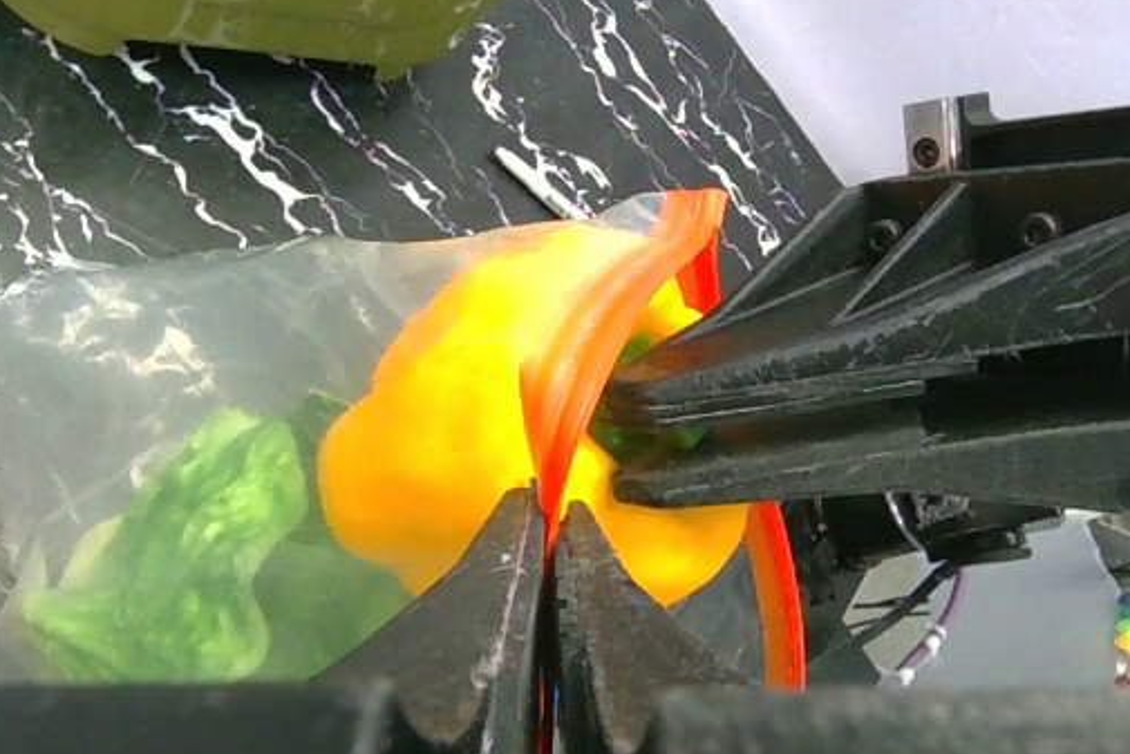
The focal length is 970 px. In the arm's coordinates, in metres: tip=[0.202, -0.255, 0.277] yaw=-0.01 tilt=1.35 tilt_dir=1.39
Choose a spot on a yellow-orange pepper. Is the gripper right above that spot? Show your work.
Yellow-orange pepper: at (446, 437)
Going straight down, the gripper lands at: (121, 682)
Gap right in the image ~ -0.010 m (measured in the arm's xy plane; from this camera angle, the point appears right of the landing spot)
Gap up in the image ~ 0.015 m
Image right, in the arm's axes = (cos(yaw), sin(yaw)) = (cos(-0.01), sin(-0.01)) = (1.000, -0.010)
Image up, in the arm's axes = (-sin(yaw), cos(yaw)) = (0.010, 1.000)
Move = gap right * image right + gap up * image up = -0.010 * (1.000, -0.010) + 0.015 * (0.010, 1.000) = (-0.010, 0.015) m
Goal = tip + move = (0.202, -0.255) + (-0.010, 0.015) = (0.192, -0.240) m
Distance to move = sqrt((-0.010)**2 + 0.015**2) = 0.018 m
Lined up (within 0.02 m)? 0.018 < 0.02, so yes
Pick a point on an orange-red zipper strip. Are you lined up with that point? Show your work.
Orange-red zipper strip: at (596, 325)
Going straight down, the gripper lands at: (121, 682)
Gap right in the image ~ -0.004 m
Gap up in the image ~ 0.024 m
Image right, in the arm's axes = (cos(yaw), sin(yaw)) = (cos(-0.01), sin(-0.01)) = (1.000, -0.010)
Image up, in the arm's axes = (-sin(yaw), cos(yaw)) = (0.010, 1.000)
Move = gap right * image right + gap up * image up = -0.004 * (1.000, -0.010) + 0.024 * (0.010, 1.000) = (-0.004, 0.024) m
Goal = tip + move = (0.202, -0.255) + (-0.004, 0.024) = (0.198, -0.231) m
Distance to move = sqrt((-0.004)**2 + 0.024**2) = 0.024 m
Lined up (within 0.02 m)? 0.024 >= 0.02, so no
